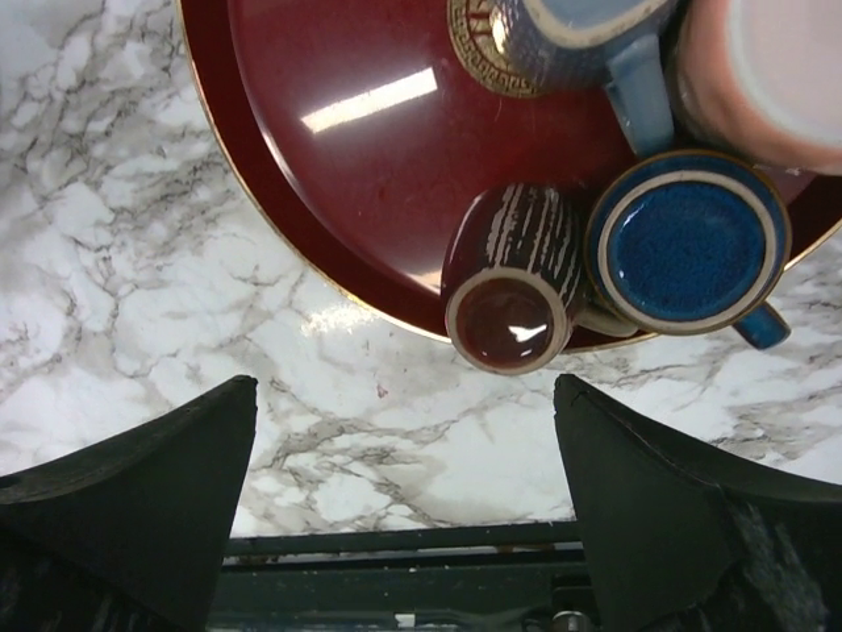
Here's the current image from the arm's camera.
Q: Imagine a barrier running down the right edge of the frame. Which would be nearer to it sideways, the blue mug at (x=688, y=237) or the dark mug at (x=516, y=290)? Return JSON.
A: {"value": "the blue mug"}
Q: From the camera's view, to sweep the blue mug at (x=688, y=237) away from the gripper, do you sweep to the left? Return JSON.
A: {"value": "no"}
